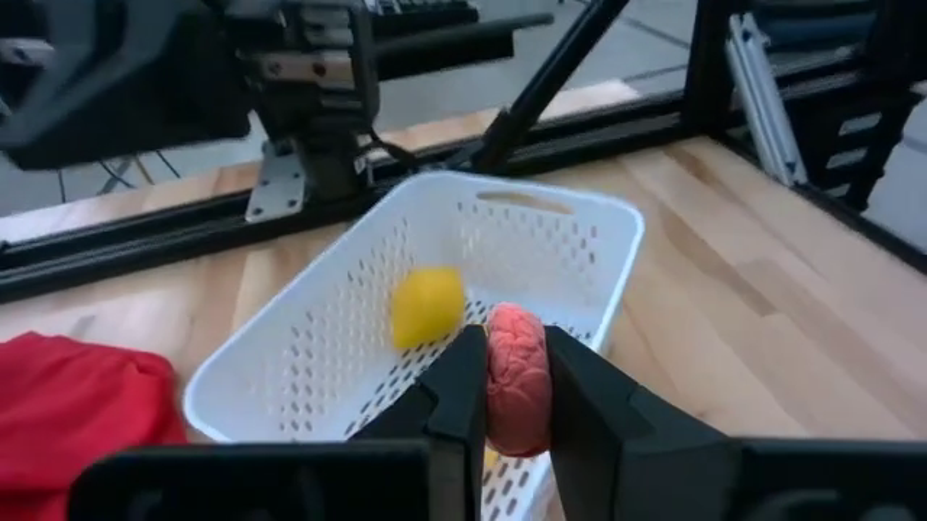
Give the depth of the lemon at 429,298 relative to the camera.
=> 0.282 m
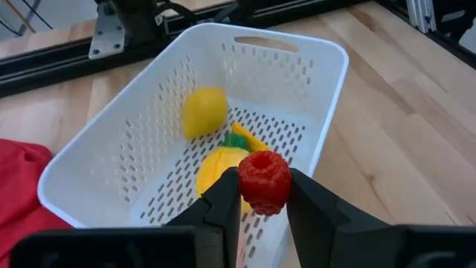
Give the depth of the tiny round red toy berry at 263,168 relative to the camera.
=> 0.101 m
